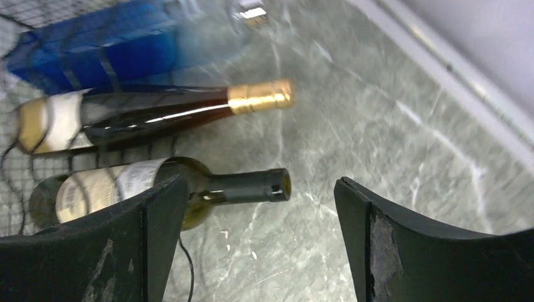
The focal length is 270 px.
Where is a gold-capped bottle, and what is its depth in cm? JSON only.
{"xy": [71, 196], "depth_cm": 27.5}
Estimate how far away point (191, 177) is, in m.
0.25
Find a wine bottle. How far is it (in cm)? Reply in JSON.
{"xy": [69, 123], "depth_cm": 28.1}
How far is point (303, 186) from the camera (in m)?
0.29
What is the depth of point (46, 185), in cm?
30.1
